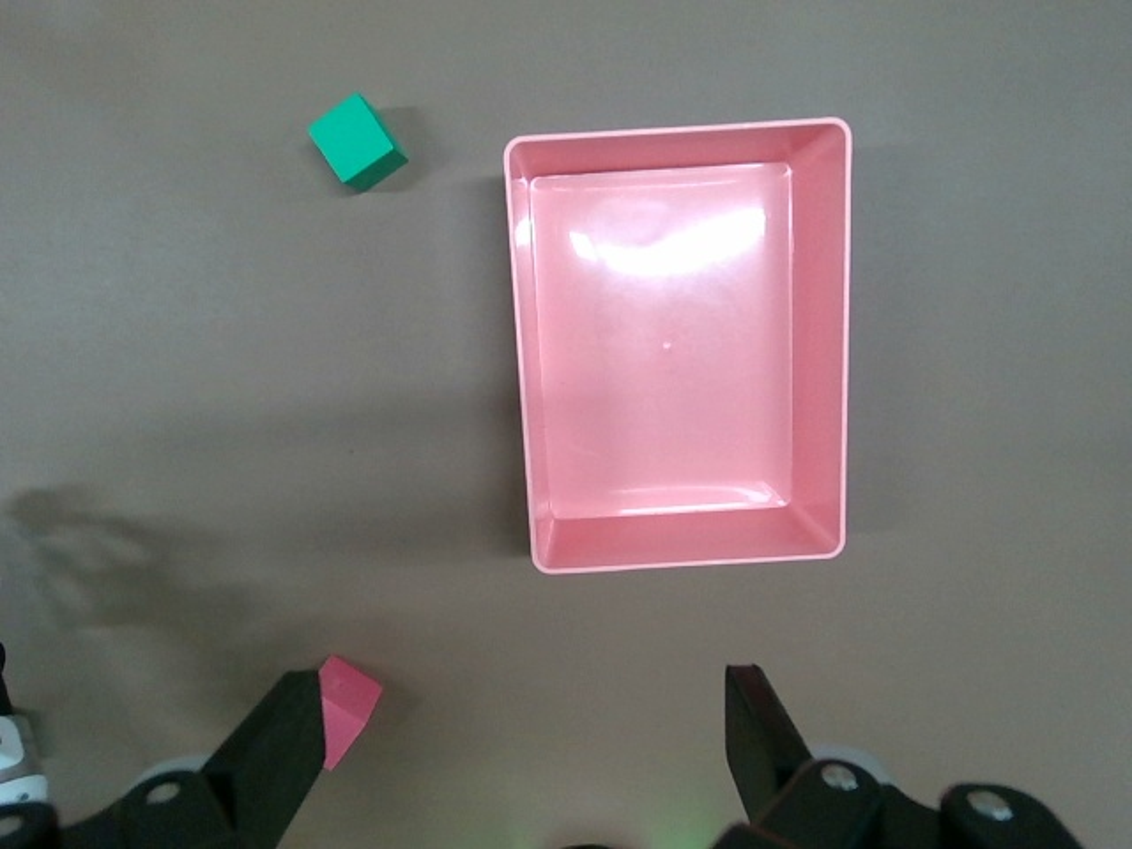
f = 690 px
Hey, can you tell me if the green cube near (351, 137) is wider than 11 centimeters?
No.
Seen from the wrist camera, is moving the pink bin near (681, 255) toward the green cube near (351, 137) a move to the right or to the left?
left
